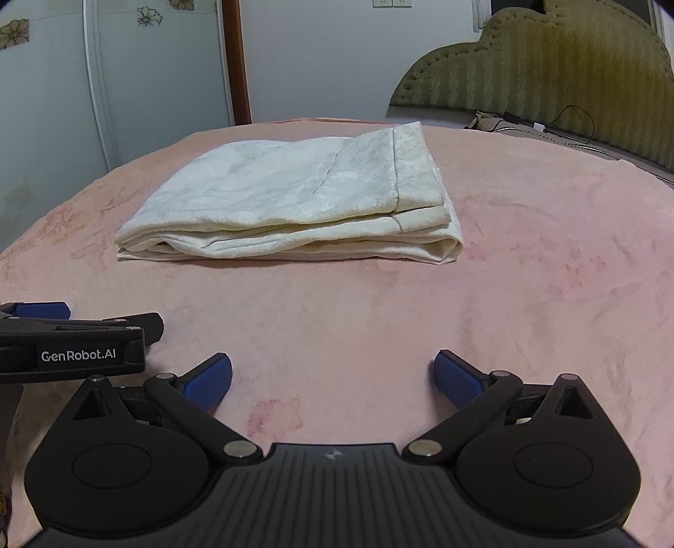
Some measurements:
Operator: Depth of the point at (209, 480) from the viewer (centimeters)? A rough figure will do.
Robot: 5 centimeters
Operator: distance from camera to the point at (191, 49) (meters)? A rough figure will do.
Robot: 1.00 meters
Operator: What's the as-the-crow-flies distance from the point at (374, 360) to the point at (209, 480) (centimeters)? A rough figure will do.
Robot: 11 centimeters
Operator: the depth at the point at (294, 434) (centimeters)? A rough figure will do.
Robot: 12 centimeters
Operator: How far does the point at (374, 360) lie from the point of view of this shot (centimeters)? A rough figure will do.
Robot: 15 centimeters
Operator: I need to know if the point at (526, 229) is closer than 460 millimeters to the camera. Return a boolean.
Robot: true
